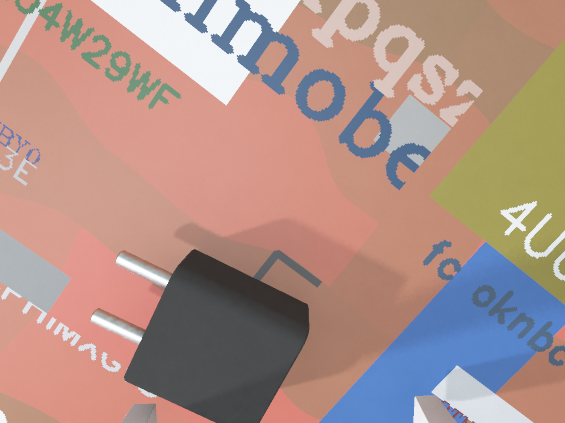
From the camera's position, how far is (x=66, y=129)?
0.118 meters

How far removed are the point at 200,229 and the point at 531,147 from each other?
94 mm

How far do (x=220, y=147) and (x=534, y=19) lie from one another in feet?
0.287

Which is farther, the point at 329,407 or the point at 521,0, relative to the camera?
the point at 329,407

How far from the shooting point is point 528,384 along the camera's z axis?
0.127m

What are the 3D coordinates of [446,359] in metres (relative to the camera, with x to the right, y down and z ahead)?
(0.050, 0.045, 0.126)

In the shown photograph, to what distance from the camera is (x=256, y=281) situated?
119mm

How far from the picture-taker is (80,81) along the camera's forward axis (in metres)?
0.115

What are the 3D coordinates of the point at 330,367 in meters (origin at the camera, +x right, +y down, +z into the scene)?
(0.015, 0.048, 0.129)

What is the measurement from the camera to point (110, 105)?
11.6 cm

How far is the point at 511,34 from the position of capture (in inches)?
4.23

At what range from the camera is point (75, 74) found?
115mm

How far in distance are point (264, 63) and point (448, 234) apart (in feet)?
0.228

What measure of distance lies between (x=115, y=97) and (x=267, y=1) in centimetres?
4.8

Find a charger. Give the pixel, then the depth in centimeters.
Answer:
(212, 339), 10.5 centimeters

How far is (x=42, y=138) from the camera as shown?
0.119 metres
